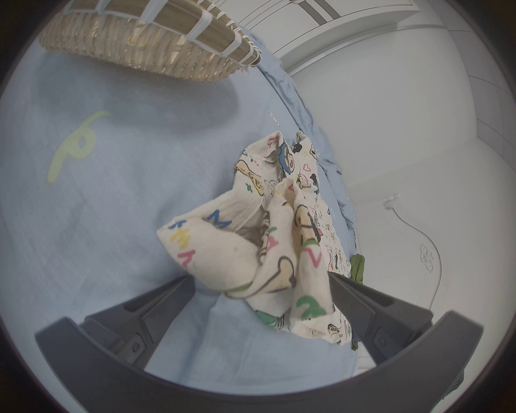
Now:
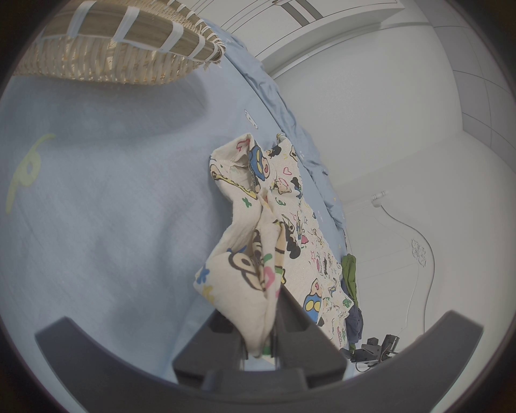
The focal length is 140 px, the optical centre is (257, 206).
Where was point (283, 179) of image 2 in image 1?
[303, 174]
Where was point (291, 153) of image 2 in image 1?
[311, 151]
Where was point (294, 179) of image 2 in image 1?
[313, 175]
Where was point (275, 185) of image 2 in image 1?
[298, 180]
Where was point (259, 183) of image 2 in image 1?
[286, 176]
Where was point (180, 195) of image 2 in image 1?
[225, 180]
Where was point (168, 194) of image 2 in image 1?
[217, 179]
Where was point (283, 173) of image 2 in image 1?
[303, 169]
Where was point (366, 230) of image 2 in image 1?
[376, 232]
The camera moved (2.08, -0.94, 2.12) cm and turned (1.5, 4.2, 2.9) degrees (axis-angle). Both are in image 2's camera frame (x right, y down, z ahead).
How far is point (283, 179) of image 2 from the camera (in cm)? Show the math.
Same point in image 1: (303, 174)
Lens distortion: small
With the camera's turn undone = (303, 174) rotated by (-1.5, -4.2, -2.9) degrees = (290, 176)
Parallax in x = 290 - 283 = 7 px, too small to triangulate
Depth ≈ 24.8 cm
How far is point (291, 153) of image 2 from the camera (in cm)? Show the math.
Same point in image 1: (311, 151)
Lens distortion: small
With the camera's turn undone = (311, 151) rotated by (-1.5, -4.2, -2.9) degrees = (296, 154)
Parallax in x = 296 - 291 = 5 px, too small to triangulate
Depth ≈ 28.0 cm
